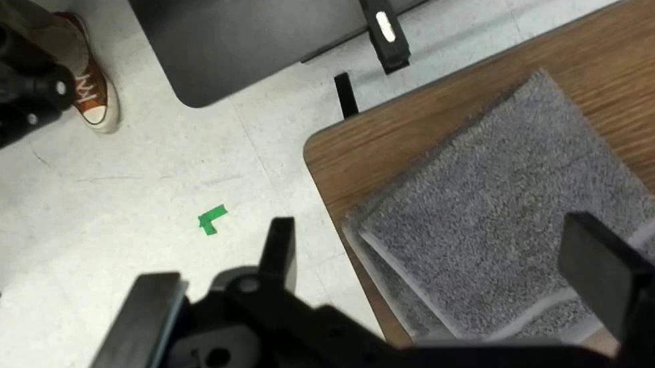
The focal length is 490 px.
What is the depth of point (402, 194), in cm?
35.1
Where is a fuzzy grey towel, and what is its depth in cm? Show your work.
Pixel: (459, 226)
Opposite edges: (416, 320), (620, 160)
Apparent size = sqrt((620 - 416)^2 + (320 - 160)^2) = 259 px
True size: about 18.6 cm
Depth = focal length * true size / apparent size = 490 * 18.6 / 259 = 35.2 cm
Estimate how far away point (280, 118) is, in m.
1.116
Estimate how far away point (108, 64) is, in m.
1.135
